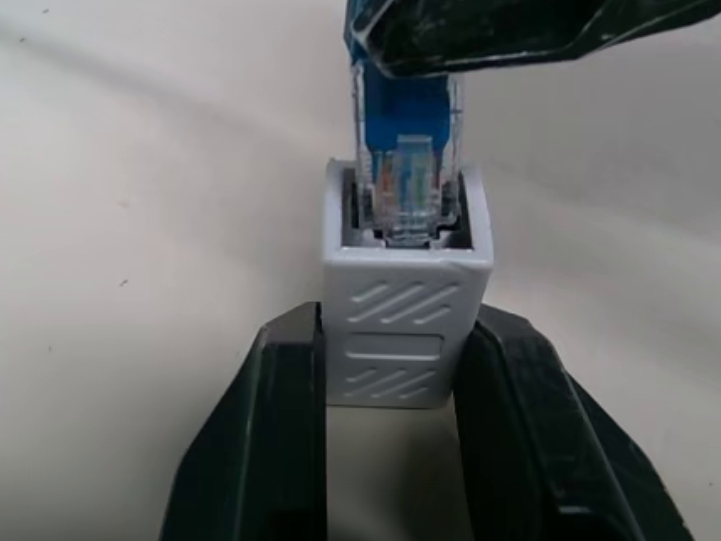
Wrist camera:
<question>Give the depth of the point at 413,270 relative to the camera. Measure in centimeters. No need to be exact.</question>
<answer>It's 8 cm away.</answer>
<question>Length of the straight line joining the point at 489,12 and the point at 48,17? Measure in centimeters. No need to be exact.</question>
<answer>16 cm or so.</answer>
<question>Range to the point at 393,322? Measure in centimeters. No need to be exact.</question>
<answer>I'd estimate 8 cm.</answer>
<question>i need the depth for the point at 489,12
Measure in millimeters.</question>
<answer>67 mm or so.</answer>
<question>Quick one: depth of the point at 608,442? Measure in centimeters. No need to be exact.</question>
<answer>7 cm.</answer>
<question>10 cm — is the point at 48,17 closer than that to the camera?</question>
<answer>Nope.</answer>
